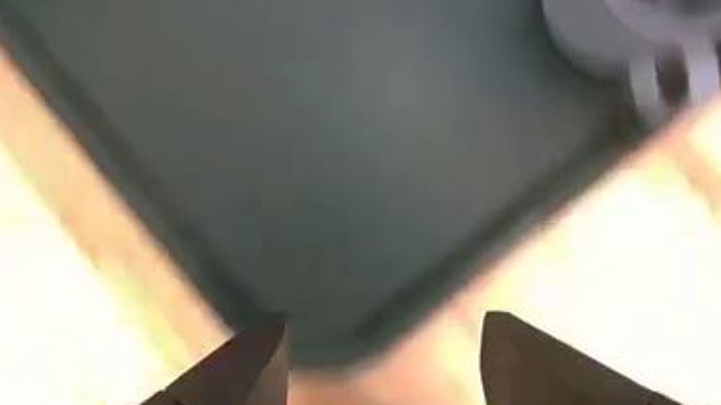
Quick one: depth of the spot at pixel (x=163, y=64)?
36.3 cm
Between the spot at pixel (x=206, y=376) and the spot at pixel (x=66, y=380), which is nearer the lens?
the spot at pixel (x=206, y=376)
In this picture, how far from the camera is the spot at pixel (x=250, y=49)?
36.5 cm
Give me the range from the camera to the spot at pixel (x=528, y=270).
37.0 cm
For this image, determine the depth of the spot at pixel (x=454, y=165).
36.7 cm
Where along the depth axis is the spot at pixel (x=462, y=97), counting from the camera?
36.7 cm
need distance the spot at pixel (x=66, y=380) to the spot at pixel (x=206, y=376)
33.6 cm
